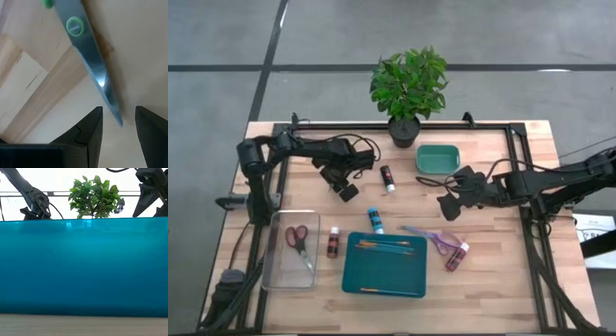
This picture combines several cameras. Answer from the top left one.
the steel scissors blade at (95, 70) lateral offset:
left: 0.6 in
